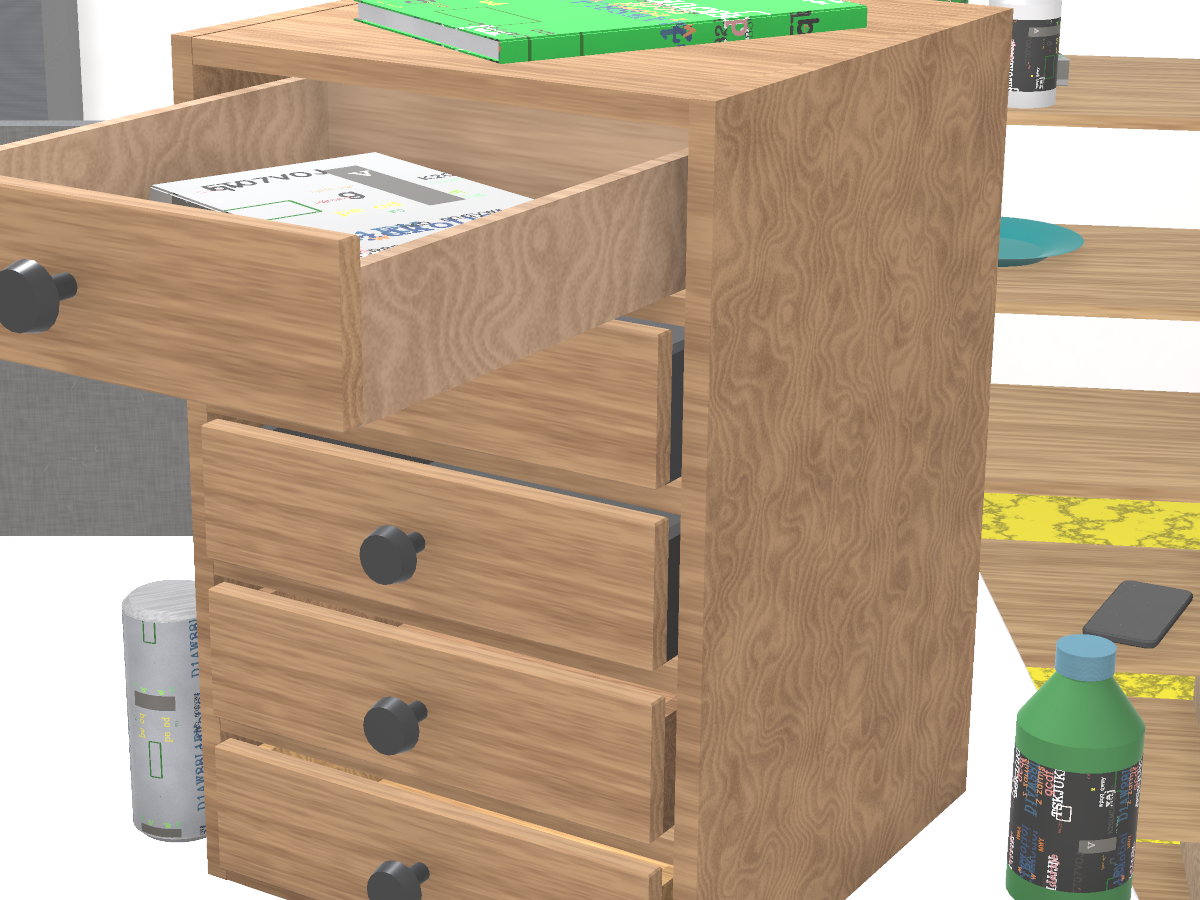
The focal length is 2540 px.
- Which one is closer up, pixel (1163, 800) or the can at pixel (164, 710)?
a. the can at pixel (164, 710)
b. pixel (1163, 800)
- a. the can at pixel (164, 710)
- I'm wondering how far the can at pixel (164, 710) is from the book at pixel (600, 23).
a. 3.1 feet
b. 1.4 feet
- b. 1.4 feet
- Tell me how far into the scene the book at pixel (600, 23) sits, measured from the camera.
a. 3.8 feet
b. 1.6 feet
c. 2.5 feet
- a. 3.8 feet
